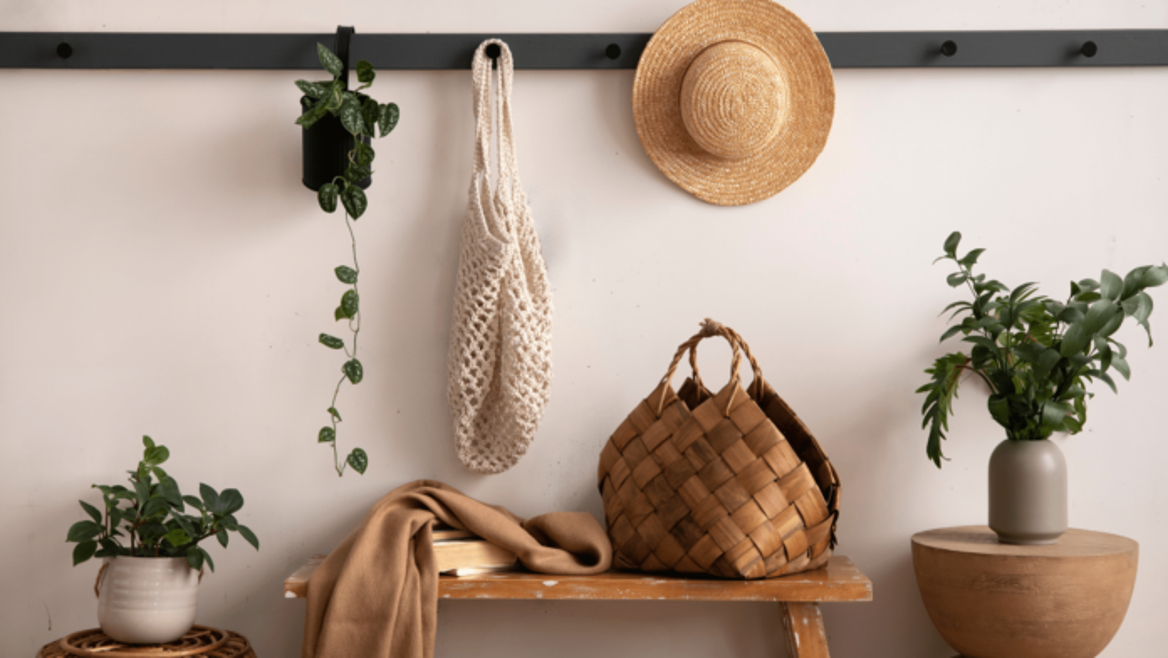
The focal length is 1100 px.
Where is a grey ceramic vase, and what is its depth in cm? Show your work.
Position in the image: (1027, 492)
Edges: (1026, 442), (1031, 543)
Span in the image = √((1031 - 1026)² + (543 - 442)²) = 101 px
True span ≈ 14.3 cm
Depth = focal length × true span / span in the image = 1100 × 14.3 / 101 = 155.7 cm
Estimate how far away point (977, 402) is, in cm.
174.9
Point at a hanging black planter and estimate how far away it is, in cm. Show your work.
Position in the image: (329, 133)
Edges: (319, 188), (343, 27)
Span in the image = √((343 - 319)² + (188 - 27)²) = 163 px
True span ≈ 24.9 cm
Depth = focal length × true span / span in the image = 1100 × 24.9 / 163 = 168.0 cm
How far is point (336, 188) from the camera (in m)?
1.66
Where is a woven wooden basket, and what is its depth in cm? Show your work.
Position in the image: (717, 477)
Edges: (613, 433), (834, 531)
Span in the image = √((834 - 613)² + (531 - 433)²) = 242 px
True span ≈ 33.4 cm
Depth = focal length × true span / span in the image = 1100 × 33.4 / 242 = 151.8 cm
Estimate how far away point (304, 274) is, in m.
1.78
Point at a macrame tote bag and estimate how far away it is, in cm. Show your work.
Position in the image: (499, 297)
Edges: (495, 39), (499, 472)
Span in the image = √((499 - 495)² + (472 - 39)²) = 433 px
True span ≈ 66.1 cm
Depth = focal length × true span / span in the image = 1100 × 66.1 / 433 = 167.9 cm
